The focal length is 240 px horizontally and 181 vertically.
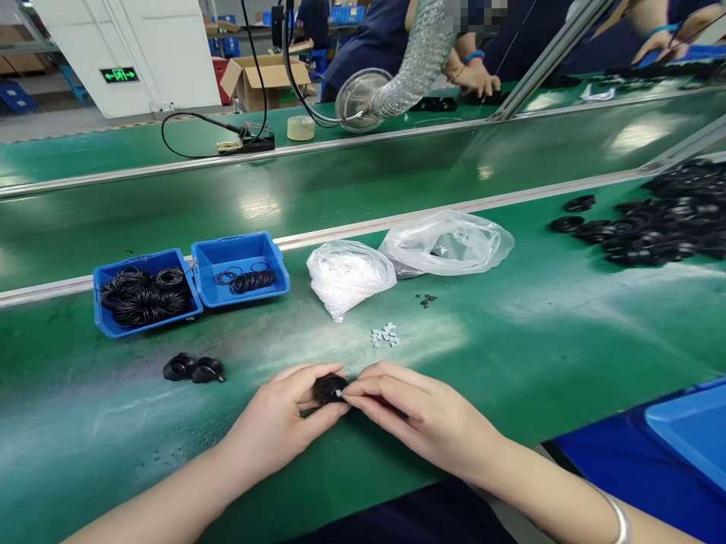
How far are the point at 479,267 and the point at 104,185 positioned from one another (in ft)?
2.738

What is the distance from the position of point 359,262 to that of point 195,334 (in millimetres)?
271

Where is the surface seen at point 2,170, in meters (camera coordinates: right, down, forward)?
(-0.959, -0.381, 0.365)

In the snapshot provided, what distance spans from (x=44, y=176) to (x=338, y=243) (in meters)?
0.848

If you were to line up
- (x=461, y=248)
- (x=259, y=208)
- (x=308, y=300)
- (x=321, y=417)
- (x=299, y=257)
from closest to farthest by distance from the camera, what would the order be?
(x=321, y=417), (x=308, y=300), (x=299, y=257), (x=461, y=248), (x=259, y=208)

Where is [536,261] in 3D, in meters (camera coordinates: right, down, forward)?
(0.276, -0.023, 0.544)

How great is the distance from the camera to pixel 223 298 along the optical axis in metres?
0.316

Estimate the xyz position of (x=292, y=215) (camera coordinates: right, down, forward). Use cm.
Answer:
(-22.5, -24.6, 76.5)

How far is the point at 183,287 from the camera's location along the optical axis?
26.9cm

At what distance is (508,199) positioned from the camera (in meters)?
0.648

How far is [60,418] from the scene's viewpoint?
0.545 ft

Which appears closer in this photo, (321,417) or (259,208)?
(321,417)

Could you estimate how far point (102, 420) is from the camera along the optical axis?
181 mm

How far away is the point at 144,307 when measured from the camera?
225mm

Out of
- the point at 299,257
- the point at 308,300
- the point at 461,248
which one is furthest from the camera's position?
the point at 461,248

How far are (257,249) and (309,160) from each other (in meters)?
0.513

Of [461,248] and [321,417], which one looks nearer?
[321,417]

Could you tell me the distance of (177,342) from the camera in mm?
260

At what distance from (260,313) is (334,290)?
114 mm

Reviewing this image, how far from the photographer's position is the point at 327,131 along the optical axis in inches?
29.25

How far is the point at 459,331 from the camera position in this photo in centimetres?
38.4

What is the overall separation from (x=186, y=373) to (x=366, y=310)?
26.3 cm
